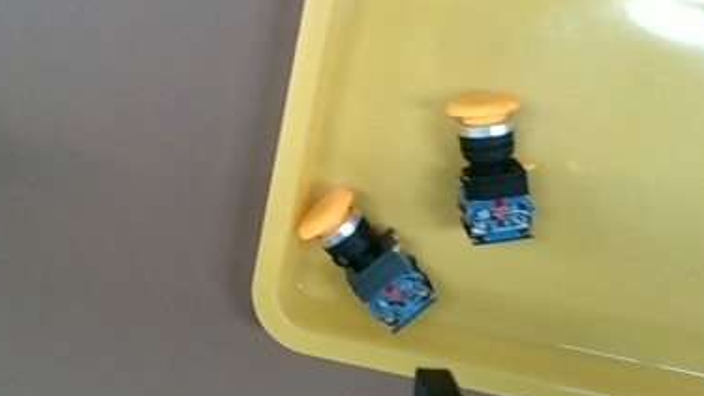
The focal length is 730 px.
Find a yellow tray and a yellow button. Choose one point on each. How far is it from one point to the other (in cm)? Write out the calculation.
Yellow tray: pixel (676, 59), depth ≈ 39.4 cm
Yellow button: pixel (331, 211), depth ≈ 39.5 cm
Offset in the image plane ≈ 20.6 cm
Depth offset = 39.5 - 39.4 = 0.1 cm
Total distance = √(offset in the image plane² + depth offset²) = √(20.6² + 0.1²) = 20.6 cm
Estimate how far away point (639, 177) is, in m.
0.405
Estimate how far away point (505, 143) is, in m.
0.382
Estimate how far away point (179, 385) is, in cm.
45.6
